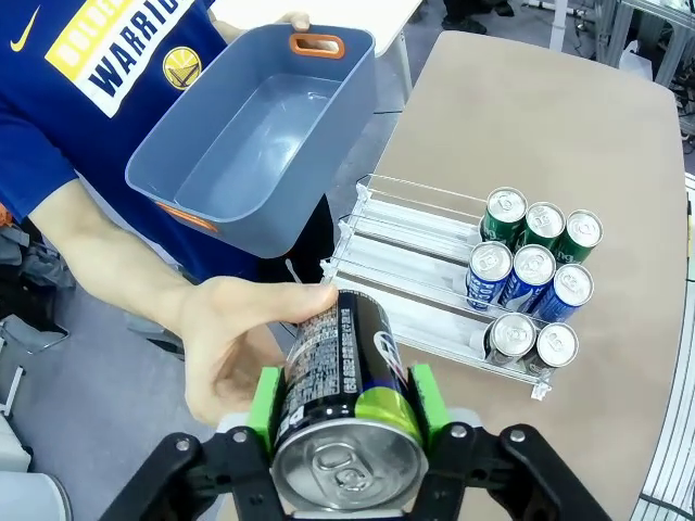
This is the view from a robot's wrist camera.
Let me know the depth of the spot at pixel (x=381, y=89).
204 cm, roughly.

Which is closer: the spot at pixel (x=189, y=24), the black can at (x=345, y=382)?
That's the black can at (x=345, y=382).

Let me check the distance from the spot at pixel (x=189, y=24) to the black can at (x=345, y=382).
Straight line: 52 cm.

Check whether the distance from the camera to the spot at pixel (x=160, y=102) is below 20 cm.
No

How far does the camera sit from the spot at pixel (x=348, y=415)?
11 cm.

i need the depth for the spot at pixel (x=607, y=433)
Approximately 44 cm.

